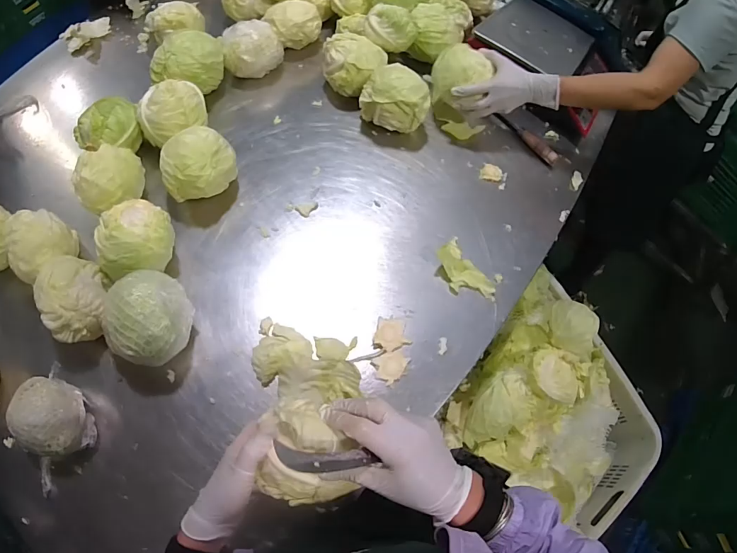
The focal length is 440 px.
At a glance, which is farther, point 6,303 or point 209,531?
point 6,303

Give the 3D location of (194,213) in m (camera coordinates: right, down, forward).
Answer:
(-0.288, -0.106, 0.681)

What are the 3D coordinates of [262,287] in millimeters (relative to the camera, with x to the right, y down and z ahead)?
(-158, 17, 637)

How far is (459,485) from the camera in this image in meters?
0.343

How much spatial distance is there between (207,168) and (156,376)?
320mm

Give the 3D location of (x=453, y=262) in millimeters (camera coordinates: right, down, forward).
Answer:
(133, -20, 669)

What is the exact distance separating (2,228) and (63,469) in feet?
1.334

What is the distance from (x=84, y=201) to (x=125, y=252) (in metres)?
0.152

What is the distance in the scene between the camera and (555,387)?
77.2 centimetres

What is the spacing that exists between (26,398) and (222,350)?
29.3 centimetres

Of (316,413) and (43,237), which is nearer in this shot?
(316,413)

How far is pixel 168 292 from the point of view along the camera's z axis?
0.517 meters

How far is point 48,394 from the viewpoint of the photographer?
0.441 metres

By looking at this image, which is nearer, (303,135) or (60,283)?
(60,283)

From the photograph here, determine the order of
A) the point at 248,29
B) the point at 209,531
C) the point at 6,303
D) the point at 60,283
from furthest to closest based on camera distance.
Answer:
1. the point at 248,29
2. the point at 6,303
3. the point at 60,283
4. the point at 209,531

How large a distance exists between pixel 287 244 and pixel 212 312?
0.518 ft

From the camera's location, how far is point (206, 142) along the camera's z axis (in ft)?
1.966

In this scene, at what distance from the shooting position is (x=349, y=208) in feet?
2.329

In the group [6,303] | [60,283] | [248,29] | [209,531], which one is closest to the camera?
[209,531]

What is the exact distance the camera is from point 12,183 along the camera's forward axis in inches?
28.28

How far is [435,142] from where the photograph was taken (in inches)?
30.92

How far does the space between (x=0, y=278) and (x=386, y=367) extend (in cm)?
70.9

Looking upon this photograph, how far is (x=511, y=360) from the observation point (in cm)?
83.7
